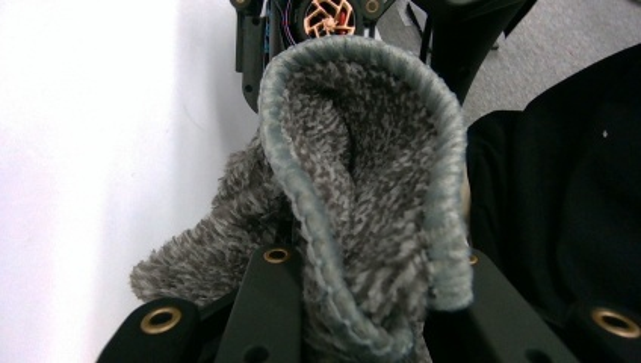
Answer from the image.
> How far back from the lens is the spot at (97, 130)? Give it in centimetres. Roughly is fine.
I'd say 21 centimetres.
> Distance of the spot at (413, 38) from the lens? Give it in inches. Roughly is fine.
It's 48 inches away.
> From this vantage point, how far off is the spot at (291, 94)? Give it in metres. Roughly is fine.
I'd say 0.09 metres.
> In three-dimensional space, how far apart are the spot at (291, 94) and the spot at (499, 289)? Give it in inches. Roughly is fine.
I'd say 3 inches.
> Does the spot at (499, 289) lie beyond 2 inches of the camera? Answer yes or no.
Yes.
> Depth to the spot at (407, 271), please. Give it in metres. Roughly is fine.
The camera is 0.06 metres from the spot at (407, 271).
